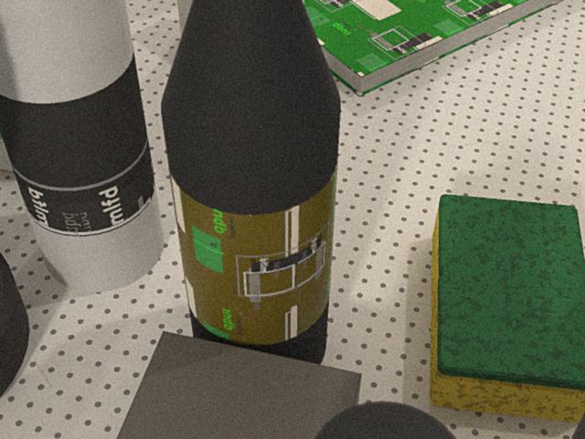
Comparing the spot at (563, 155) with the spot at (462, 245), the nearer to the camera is the spot at (462, 245).
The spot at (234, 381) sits 12 in from the camera.
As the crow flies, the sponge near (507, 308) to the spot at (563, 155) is 6 in.
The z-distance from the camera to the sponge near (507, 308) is 14 in.
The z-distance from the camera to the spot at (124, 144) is 13 in.
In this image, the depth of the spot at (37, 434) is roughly 14 in.
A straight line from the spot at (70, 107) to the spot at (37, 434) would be 5 in long.
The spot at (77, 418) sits 14 in from the camera.
